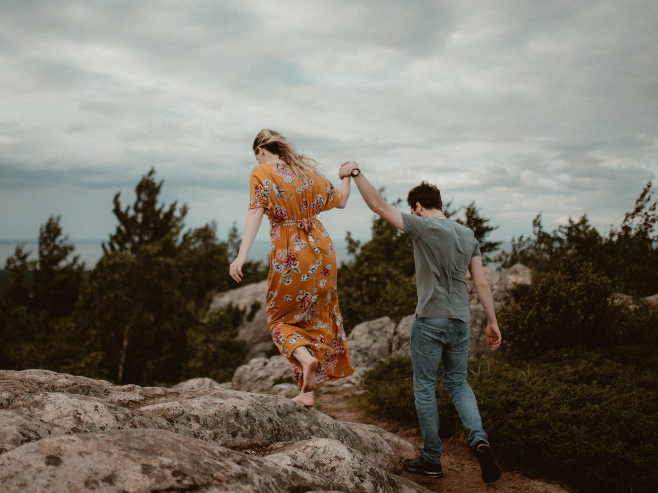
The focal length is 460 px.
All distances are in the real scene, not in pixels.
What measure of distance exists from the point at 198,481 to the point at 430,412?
2279 millimetres

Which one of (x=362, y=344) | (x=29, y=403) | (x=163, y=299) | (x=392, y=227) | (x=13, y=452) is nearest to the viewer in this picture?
(x=13, y=452)

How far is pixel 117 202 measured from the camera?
28.0 meters

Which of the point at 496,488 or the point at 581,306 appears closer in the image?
the point at 496,488

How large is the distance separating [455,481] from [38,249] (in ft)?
105

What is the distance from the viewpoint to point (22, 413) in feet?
8.82

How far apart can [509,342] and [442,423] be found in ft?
8.67

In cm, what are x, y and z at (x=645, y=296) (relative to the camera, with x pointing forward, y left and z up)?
(1000, -707, -111)

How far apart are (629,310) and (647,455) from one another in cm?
469

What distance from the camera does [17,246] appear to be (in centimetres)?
2859

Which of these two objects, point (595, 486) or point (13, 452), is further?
point (595, 486)

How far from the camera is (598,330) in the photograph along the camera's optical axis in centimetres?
684

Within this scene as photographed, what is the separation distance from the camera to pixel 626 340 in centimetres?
691

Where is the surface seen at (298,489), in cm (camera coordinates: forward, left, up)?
(227, 15, -121)

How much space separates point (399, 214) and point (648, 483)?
2.95 metres

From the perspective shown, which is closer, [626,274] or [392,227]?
[626,274]

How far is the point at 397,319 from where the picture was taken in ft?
34.3

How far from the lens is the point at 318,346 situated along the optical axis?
410 cm

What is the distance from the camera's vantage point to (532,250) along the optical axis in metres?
16.0

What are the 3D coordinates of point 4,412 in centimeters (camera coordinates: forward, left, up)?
(257, 179, -92)

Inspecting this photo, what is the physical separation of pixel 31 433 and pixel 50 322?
26545 millimetres

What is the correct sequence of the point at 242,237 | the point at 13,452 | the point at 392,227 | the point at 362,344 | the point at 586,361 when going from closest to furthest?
the point at 13,452, the point at 242,237, the point at 586,361, the point at 362,344, the point at 392,227

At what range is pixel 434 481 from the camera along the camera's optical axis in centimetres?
384
